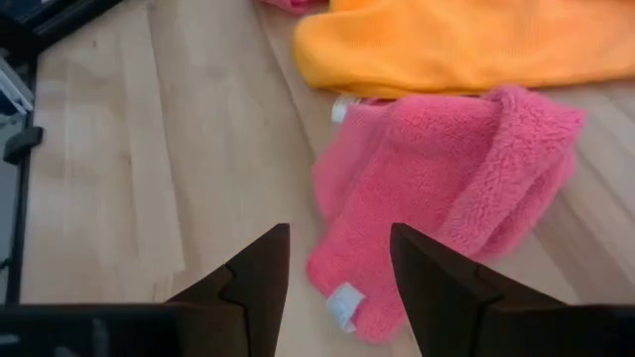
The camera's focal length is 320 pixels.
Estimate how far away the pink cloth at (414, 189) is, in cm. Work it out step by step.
True size ≈ 17.6 cm
Edge pixels: (308, 268), (543, 96)
Size in the image = √((543 − 308)² + (268 − 96)²) = 291 px
Depth = focal length × true size / size in the image = 320 × 17.6 / 291 = 19.4 cm
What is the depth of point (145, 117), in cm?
35.7
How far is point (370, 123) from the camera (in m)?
0.198
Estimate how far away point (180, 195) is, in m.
0.301
